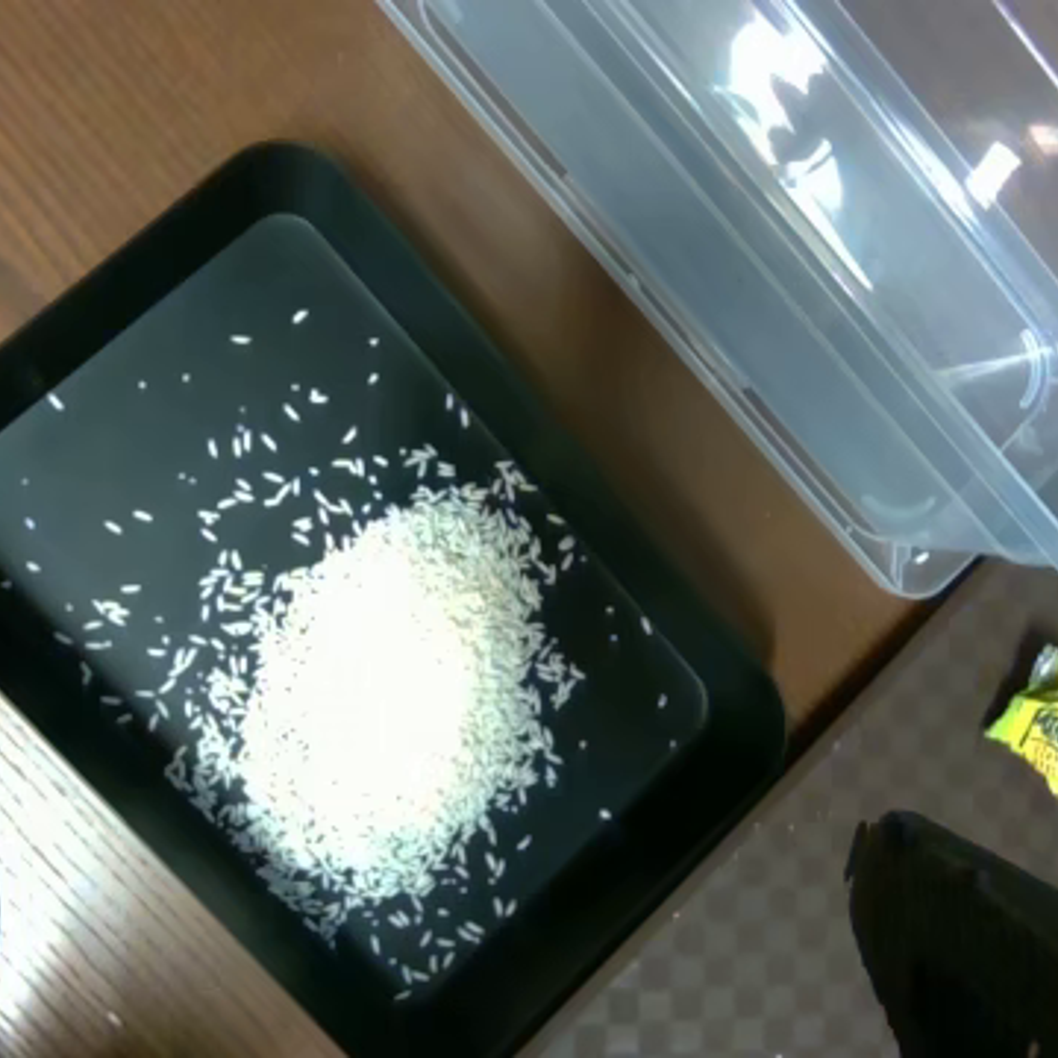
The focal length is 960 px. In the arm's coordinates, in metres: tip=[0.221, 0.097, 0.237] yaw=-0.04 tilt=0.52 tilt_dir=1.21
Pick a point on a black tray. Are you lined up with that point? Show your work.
Black tray: at (60, 445)
Spot straight below the gripper: (287, 647)
Gap right in the image ≈ -0.079 m
Gap up in the image ≈ 0.069 m
Image right, in the arm's axes = (cos(yaw), sin(yaw)) = (cos(-0.04), sin(-0.04)) = (0.999, -0.040)
Image up, in the arm's axes = (-sin(yaw), cos(yaw)) = (0.040, 0.999)
Move = gap right * image right + gap up * image up = -0.079 * (0.999, -0.040) + 0.069 * (0.040, 0.999) = (-0.076, 0.072) m
Target = tip + move = (0.221, 0.097) + (-0.076, 0.072) = (0.145, 0.169) m
Length of the move = sqrt((-0.076)^2 + 0.072^2) = 0.105 m
Lined up (within 0.02 m)? 0.105 >= 0.02, so no
